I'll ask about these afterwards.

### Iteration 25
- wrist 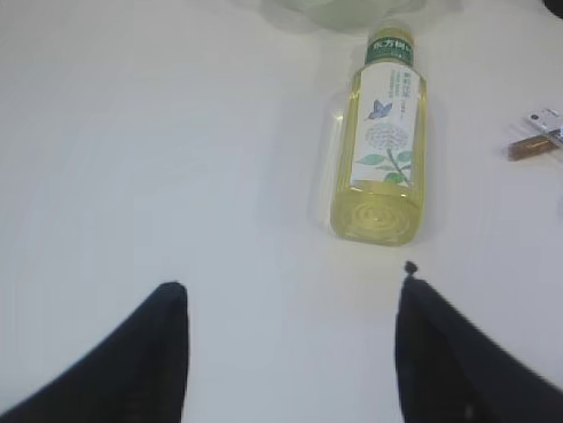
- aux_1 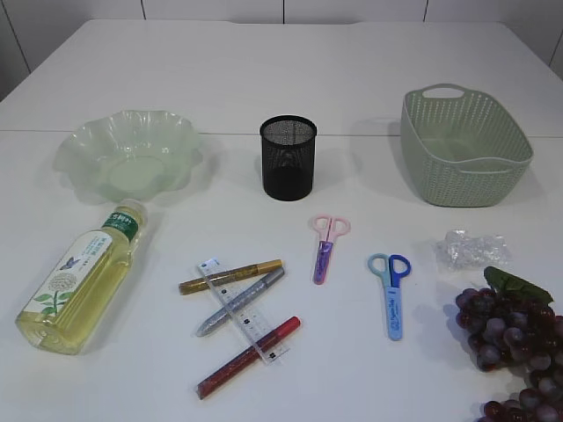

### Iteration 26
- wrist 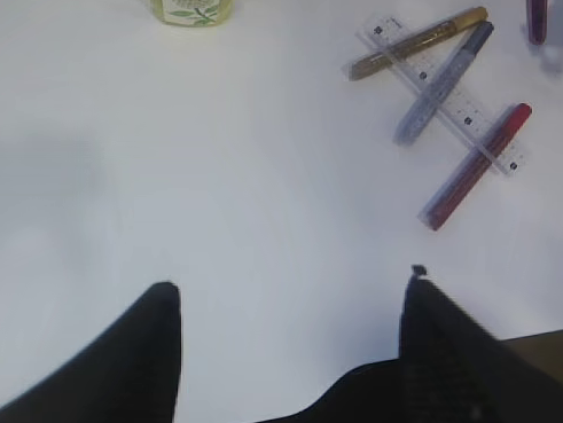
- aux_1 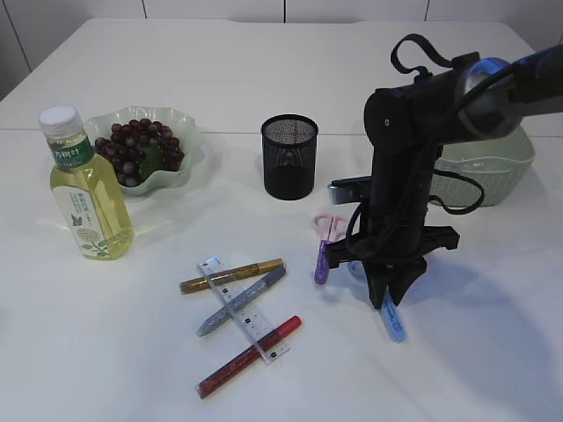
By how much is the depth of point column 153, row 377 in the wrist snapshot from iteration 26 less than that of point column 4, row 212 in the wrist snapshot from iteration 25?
31.7 cm
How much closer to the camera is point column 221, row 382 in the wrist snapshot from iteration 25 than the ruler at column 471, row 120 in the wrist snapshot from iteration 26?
9.4 cm
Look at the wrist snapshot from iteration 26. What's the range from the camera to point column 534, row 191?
about 45.6 cm
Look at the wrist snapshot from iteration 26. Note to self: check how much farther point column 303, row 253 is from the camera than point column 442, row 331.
about 32.2 cm
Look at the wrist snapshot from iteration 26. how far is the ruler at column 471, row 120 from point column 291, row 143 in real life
about 14.4 cm
